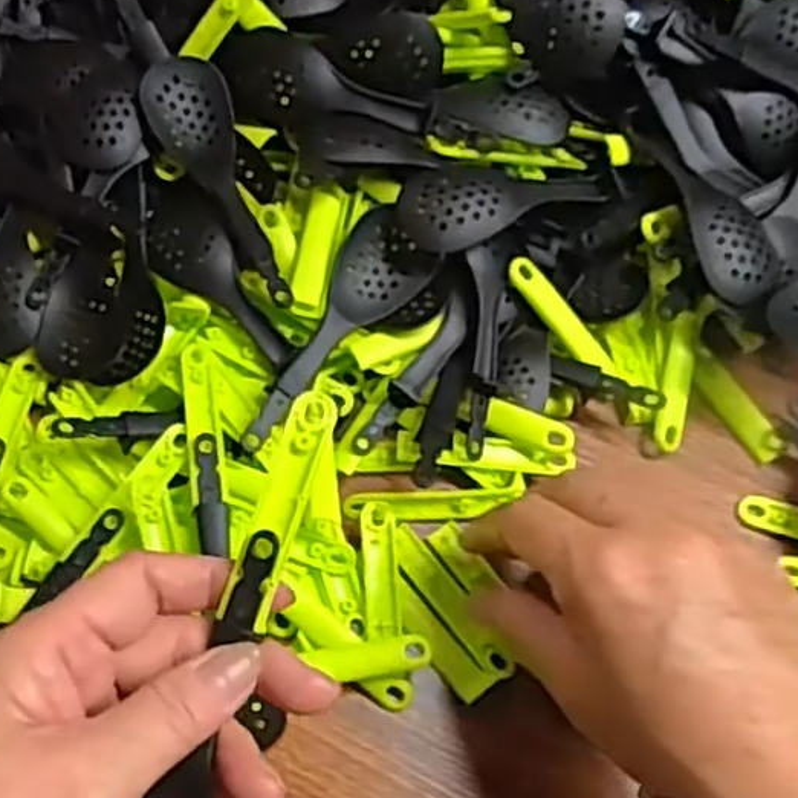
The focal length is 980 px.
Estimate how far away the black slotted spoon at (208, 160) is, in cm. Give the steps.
Edges: (205, 61), (277, 302)
Real span across the view ≈ 11.3 cm
Apparent span = sqrt((277 - 205)^2 + (302 - 61)^2) = 252 px
Distance from the camera = focal length * real span / apparent span = 980 * 11.3 / 252 = 43.9 cm
